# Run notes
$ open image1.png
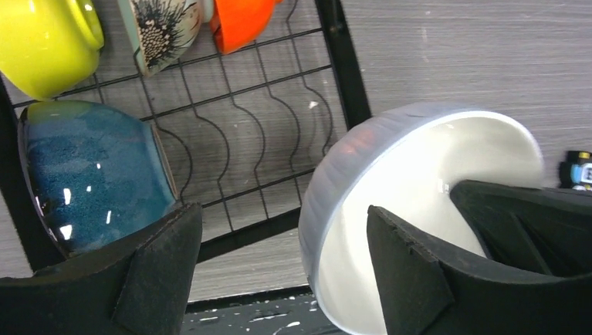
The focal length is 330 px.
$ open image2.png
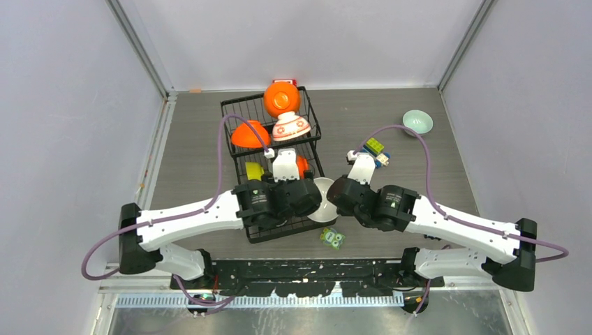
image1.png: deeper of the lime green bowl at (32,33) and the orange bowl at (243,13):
the orange bowl
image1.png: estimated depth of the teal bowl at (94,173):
186 mm
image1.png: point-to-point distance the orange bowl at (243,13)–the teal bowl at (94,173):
147 mm
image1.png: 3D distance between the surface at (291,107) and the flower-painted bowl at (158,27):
155 mm
